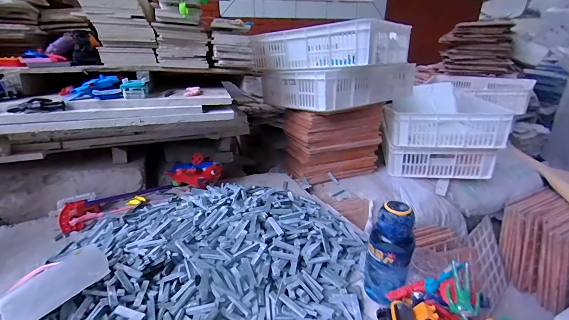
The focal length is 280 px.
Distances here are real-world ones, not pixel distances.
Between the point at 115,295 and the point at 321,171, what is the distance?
0.82m

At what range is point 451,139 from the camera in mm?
1216

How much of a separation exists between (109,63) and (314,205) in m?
0.77

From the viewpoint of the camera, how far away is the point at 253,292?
63.7 cm

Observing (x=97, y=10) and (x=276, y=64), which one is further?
(x=276, y=64)

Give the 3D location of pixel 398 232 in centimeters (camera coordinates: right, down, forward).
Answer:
(21.7, 13.9, 54.1)

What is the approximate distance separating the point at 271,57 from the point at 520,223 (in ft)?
4.42

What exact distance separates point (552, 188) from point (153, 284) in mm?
2103

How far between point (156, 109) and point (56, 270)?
437 mm

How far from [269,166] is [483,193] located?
1155mm

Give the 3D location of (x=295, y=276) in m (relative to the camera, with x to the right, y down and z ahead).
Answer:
(0.026, 0.268, 0.653)

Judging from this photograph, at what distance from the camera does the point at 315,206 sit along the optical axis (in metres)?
0.94

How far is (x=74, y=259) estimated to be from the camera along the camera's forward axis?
0.60 metres

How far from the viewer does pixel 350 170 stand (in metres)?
1.25

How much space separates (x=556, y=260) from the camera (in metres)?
1.22

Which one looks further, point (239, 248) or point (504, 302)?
point (504, 302)

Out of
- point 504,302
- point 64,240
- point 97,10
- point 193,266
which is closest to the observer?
point 193,266

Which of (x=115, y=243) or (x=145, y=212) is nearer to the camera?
(x=115, y=243)

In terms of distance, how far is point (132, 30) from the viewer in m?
0.82

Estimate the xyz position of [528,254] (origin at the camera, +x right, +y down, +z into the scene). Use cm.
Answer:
(112.3, 43.4, 130.5)

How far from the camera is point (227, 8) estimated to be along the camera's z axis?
2.18 m

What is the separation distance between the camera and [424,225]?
111.6 cm

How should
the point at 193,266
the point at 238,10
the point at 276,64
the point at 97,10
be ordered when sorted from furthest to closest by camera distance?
the point at 238,10, the point at 276,64, the point at 97,10, the point at 193,266
